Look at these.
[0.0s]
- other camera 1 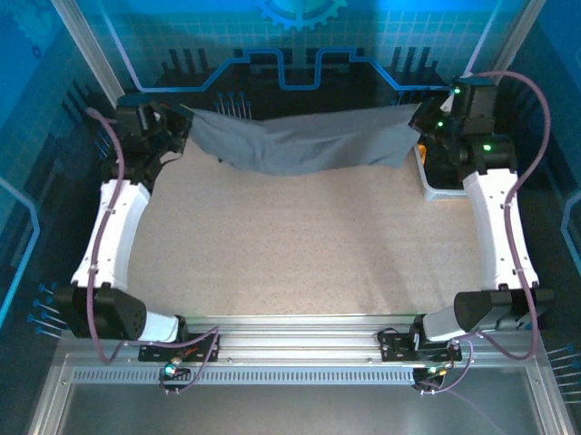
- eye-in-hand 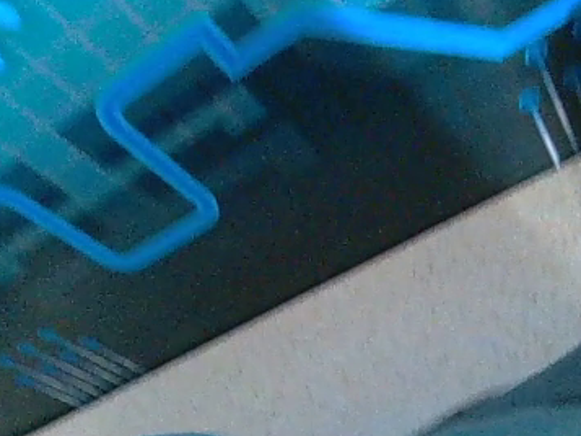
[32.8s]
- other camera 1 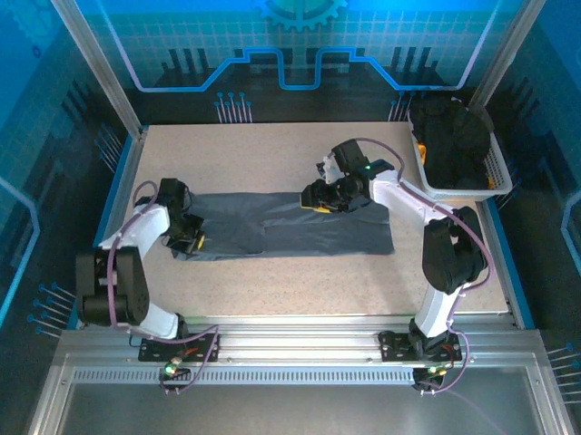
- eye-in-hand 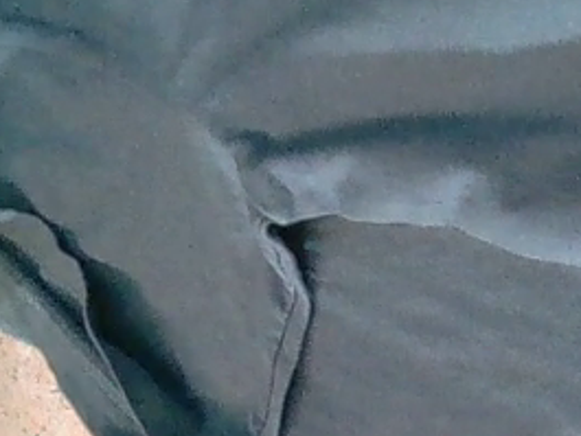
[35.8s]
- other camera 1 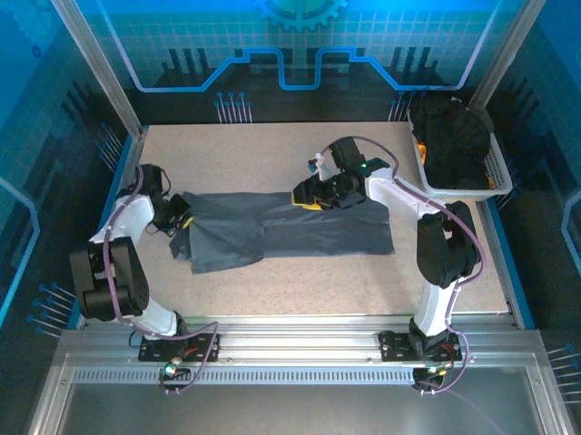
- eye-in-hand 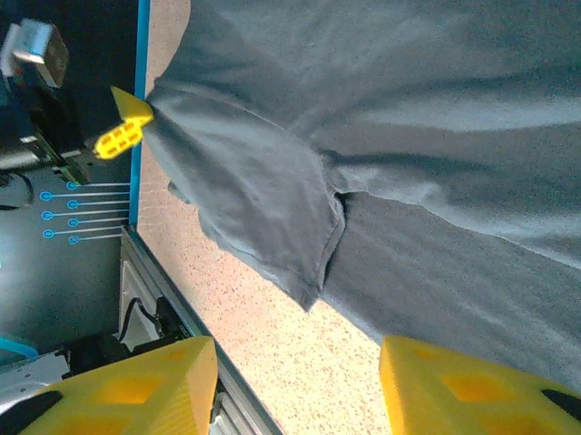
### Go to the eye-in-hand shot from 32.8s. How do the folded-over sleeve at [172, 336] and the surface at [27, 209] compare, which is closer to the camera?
The folded-over sleeve at [172, 336].

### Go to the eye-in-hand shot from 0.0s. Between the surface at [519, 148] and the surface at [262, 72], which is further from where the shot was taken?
The surface at [519, 148].

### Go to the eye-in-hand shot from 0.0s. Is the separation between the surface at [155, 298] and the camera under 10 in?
No.

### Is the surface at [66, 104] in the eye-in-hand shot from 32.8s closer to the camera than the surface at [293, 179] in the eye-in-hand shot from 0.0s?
Yes.

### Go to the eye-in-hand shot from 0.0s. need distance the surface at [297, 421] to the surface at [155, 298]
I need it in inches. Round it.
~7 in.

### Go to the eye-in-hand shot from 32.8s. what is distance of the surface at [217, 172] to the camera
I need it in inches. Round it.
~11 in.

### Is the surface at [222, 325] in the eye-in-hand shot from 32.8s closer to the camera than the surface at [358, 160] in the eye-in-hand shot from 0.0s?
Yes.

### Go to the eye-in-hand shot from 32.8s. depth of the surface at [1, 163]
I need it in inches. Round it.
~15 in.

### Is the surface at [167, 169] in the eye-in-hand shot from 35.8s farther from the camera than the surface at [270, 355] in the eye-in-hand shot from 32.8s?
Yes.

